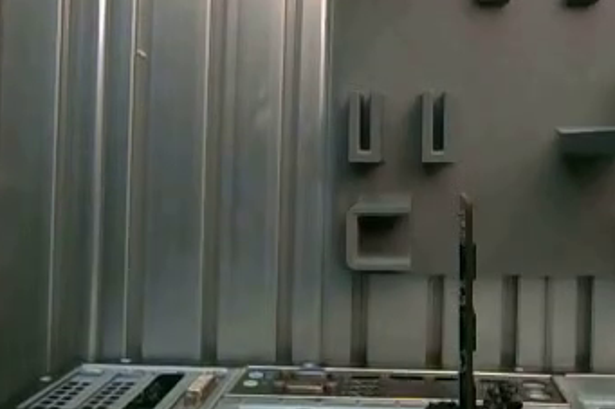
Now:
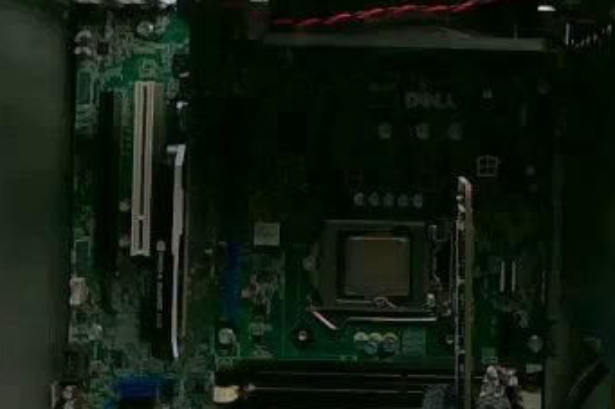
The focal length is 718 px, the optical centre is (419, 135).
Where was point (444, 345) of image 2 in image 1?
out of view
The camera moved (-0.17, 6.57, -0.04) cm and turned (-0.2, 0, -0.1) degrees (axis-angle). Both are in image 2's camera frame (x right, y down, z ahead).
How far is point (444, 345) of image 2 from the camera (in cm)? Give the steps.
Match in image 1: out of view, so can't triangulate
Depth ≈ 36.3 cm
